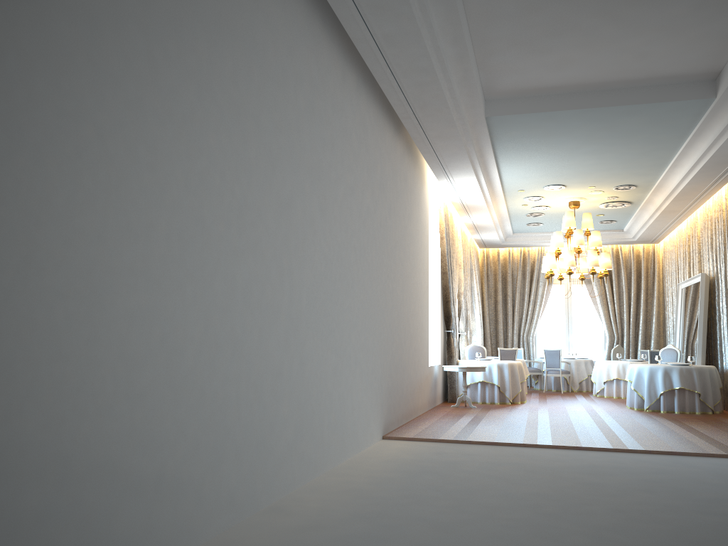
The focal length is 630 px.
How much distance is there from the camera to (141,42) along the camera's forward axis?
3.19 metres

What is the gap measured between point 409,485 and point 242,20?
3853 millimetres

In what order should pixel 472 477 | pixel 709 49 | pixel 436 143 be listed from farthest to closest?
pixel 436 143 → pixel 709 49 → pixel 472 477

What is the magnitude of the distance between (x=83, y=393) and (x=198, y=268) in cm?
113

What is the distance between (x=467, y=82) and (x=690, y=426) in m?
6.01

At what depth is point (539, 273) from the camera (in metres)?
18.4

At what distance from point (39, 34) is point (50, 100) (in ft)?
0.85

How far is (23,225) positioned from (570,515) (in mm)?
3900

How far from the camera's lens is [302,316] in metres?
5.30

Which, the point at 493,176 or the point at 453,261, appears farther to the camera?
the point at 453,261

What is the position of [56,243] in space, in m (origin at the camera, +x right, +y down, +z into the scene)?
(-1.27, -0.12, 2.61)

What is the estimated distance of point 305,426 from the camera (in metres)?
5.32

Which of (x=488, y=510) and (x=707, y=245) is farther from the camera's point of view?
(x=707, y=245)

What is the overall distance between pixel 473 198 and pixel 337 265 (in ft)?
22.7

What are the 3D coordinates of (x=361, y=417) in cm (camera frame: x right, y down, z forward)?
(-3, 160, 698)

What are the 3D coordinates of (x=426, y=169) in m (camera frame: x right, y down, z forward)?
(1.14, -1.87, 11.42)

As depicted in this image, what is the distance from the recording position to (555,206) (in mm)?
14338

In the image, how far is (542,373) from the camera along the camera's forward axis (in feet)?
54.9

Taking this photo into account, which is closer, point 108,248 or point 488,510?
point 108,248

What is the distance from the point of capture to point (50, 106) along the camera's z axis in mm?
2588

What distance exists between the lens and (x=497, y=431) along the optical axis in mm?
8431

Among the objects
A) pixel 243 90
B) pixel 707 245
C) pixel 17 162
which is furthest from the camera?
pixel 707 245

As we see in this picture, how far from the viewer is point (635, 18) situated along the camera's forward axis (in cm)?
660
